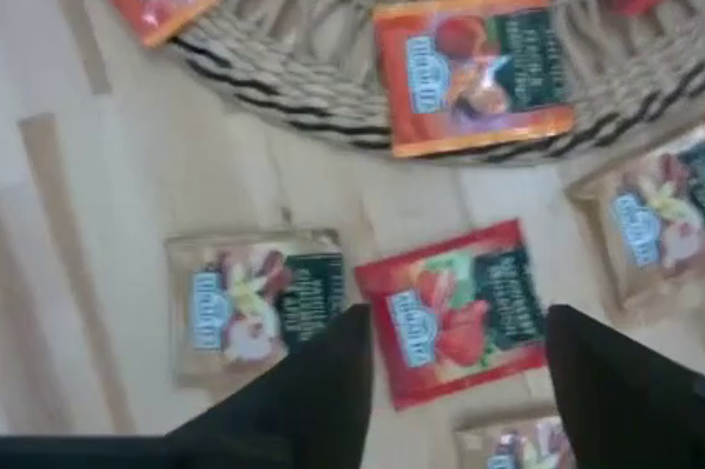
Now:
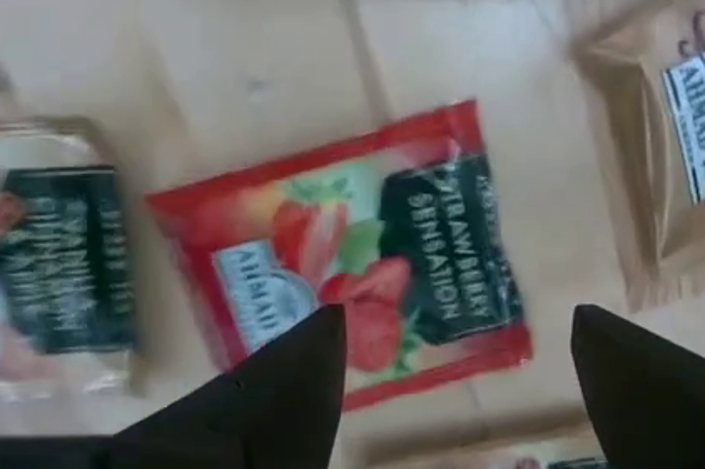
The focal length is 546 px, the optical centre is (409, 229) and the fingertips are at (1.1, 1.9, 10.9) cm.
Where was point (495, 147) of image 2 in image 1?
[530, 242]
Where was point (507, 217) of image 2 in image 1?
[539, 279]
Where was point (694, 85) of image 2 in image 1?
[626, 208]
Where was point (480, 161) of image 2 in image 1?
[523, 248]
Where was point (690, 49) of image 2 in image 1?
[622, 191]
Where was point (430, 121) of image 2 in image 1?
[496, 228]
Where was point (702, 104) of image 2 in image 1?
[632, 217]
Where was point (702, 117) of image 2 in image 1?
[633, 224]
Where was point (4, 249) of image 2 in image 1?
[283, 295]
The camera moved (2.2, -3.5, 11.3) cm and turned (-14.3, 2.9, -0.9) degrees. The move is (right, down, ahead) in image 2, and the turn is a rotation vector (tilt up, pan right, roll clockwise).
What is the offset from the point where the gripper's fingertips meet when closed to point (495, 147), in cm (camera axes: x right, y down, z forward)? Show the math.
Same point in image 1: (530, 242)
Lens distortion: small
With the camera's turn undone = (530, 242) rotated by (14.3, -2.9, 0.9) degrees = (505, 106)
Shift in y = 106 - 147 = -41 px
Pixels from centre = 106 - 229 = -123 px
Depth = (focal length × move down - pixels from centre × move ahead) / shift = (546 × (-3.5) - (-123) × 11.3) / (-41) = (-1911 - (-1389.9)) / (-41) = -521.1 / (-41) = 12.7 cm
Right of the camera = (x - centre x) × depth / focal length = (495 - 409) × 12.7 / 546 = 2.0 cm
Down from the camera = (y - centre y) × depth / focal length = (147 - 229) × 12.7 / 546 = -1.9 cm
Offset = (right, down, depth) - fingertips = (2.0, -1.9, 12.7) - (1.1, 1.9, 10.9) = (0.9, -3.8, 1.8) cm
Between the fingers? no
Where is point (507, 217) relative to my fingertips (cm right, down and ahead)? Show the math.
Same point in image 1: (539, 279)
Lens distortion: small
With the camera's turn undone = (539, 279) rotated by (14.3, -2.9, 0.9) degrees = (511, 144)
Shift in y = 144 - 217 = -73 px
Pixels from centre = 144 - 229 = -85 px
Depth = (focal length × move down - pixels from centre × move ahead) / shift = (546 × (-3.5) - (-85) × 11.3) / (-73) = (-1911 - (-960.5)) / (-73) = -950.5 / (-73) = 13.0 cm
Right of the camera = (x - centre x) × depth / focal length = (507 - 409) × 13.0 / 546 = 2.3 cm
Down from the camera = (y - centre y) × depth / focal length = (217 - 229) × 13.0 / 546 = -0.3 cm
Offset = (right, down, depth) - fingertips = (2.3, -0.3, 13.0) - (1.1, 1.9, 10.9) = (1.2, -2.2, 2.1) cm
Between the fingers? no
